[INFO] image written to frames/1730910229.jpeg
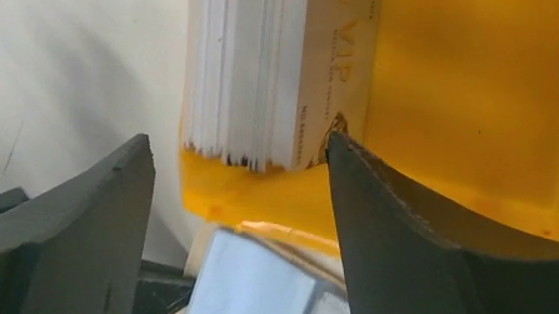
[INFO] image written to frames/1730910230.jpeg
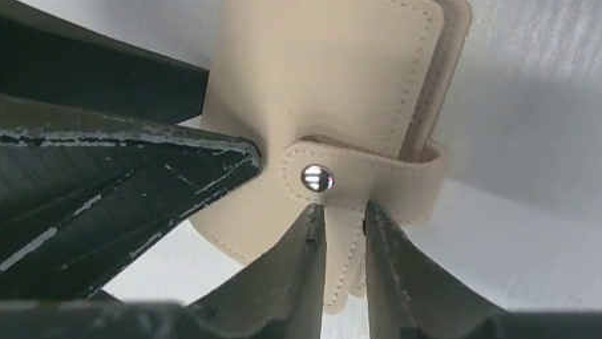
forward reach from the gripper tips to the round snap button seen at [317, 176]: 0.4 inches
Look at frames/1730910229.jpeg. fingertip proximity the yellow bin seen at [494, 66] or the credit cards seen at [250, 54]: the credit cards
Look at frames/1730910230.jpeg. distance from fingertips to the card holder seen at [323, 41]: 2.0 inches
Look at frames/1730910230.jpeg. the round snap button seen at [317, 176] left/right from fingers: left by 0.3 inches
